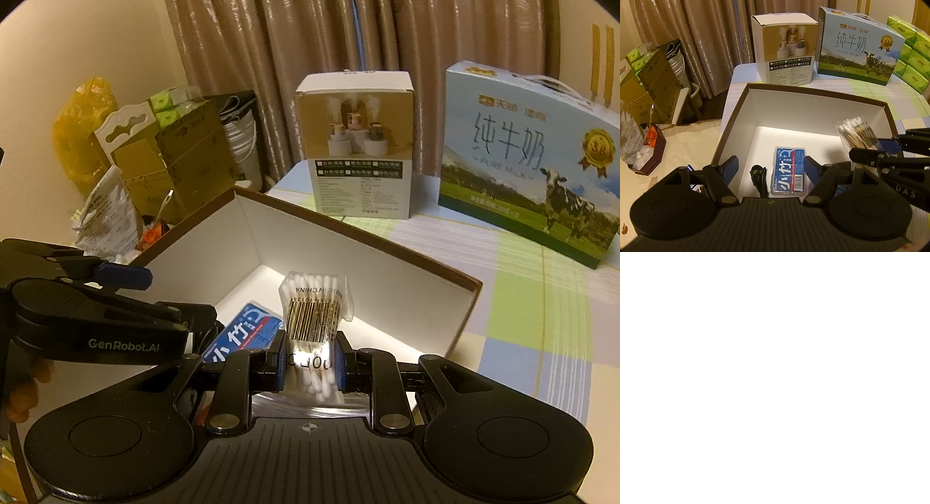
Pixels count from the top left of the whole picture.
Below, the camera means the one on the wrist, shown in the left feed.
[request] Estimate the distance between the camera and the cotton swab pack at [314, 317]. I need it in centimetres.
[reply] It's 13.3cm away.
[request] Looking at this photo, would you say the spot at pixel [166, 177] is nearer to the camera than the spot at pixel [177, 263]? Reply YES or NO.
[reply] NO.
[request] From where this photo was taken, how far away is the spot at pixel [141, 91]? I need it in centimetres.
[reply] About 119.5cm.
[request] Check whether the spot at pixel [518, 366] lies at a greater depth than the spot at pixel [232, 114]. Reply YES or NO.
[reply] NO.
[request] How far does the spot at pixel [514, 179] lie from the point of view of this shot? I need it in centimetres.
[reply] I'd say 28.2cm.
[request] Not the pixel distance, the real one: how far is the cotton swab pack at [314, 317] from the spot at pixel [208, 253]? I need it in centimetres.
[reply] About 19.4cm, straight-line.
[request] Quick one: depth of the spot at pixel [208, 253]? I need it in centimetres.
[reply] That's 29.0cm.
